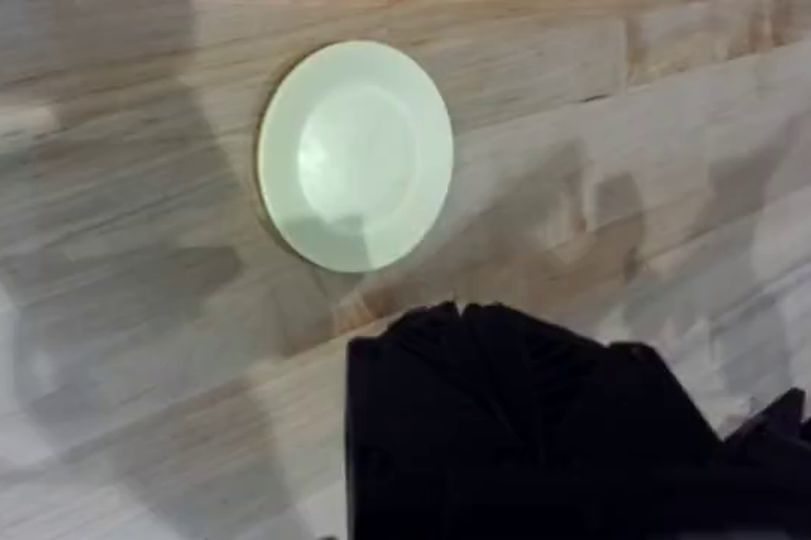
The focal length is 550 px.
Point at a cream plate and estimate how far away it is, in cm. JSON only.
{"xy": [355, 167], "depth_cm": 28.1}
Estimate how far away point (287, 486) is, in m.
0.31
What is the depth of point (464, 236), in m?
0.33
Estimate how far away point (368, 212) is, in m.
0.29
